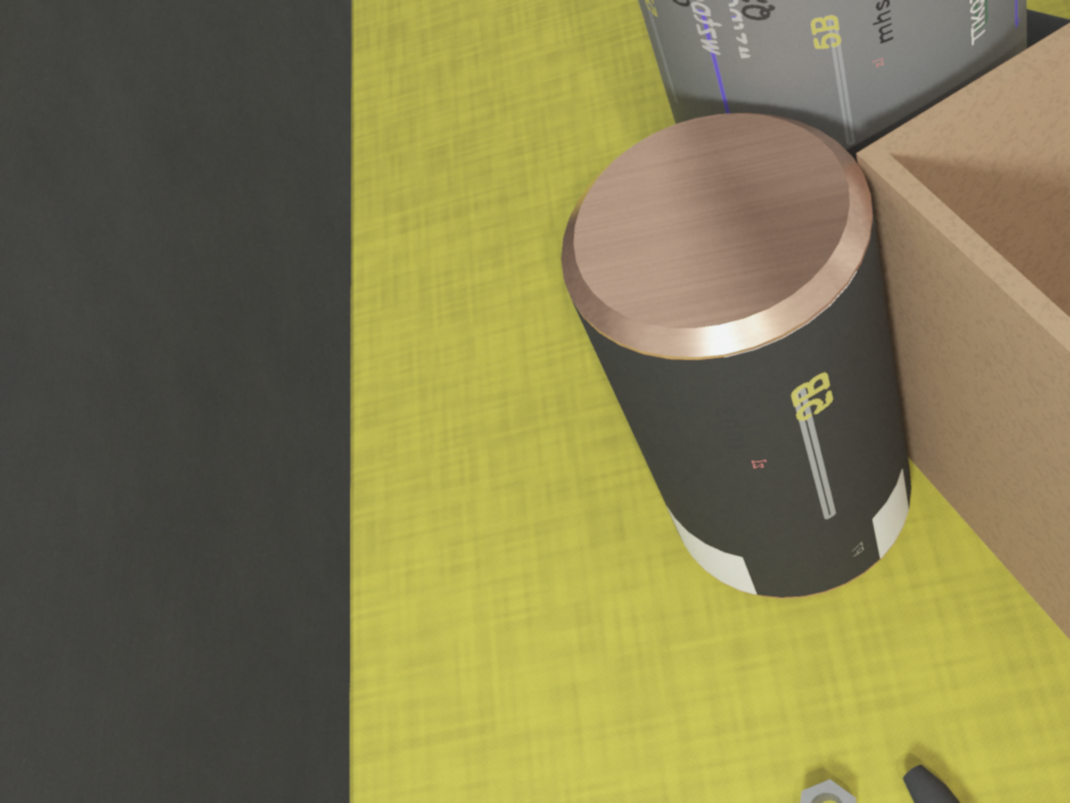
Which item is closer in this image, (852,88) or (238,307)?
(852,88)

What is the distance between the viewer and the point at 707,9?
0.885ft

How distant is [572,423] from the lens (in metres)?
0.402

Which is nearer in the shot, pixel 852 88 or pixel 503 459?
pixel 852 88

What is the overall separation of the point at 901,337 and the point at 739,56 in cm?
8.0

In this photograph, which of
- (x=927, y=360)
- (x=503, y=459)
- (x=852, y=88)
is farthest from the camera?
(x=503, y=459)

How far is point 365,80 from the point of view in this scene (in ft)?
1.728

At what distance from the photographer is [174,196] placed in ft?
2.349

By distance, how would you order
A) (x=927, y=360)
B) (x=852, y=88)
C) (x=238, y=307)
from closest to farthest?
(x=852, y=88) < (x=927, y=360) < (x=238, y=307)

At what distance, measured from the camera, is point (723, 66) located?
282 millimetres

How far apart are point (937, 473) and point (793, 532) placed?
0.181ft

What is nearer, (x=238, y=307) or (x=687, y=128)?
(x=687, y=128)

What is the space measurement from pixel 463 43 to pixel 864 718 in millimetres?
318

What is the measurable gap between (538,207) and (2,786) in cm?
28.1

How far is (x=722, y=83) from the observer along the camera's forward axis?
287 millimetres

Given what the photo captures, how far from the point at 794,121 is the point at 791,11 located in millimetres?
26

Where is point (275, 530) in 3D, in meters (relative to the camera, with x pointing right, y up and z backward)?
(-0.148, -0.074, -0.739)

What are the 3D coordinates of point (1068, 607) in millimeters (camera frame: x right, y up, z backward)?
(127, -49, -307)

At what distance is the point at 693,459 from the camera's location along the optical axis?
0.957 feet

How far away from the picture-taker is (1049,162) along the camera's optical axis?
292mm

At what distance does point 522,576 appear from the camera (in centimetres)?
37.7

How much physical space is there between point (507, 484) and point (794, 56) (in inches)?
6.73

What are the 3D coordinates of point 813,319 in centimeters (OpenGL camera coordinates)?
(5.5, 1.6, -25.3)
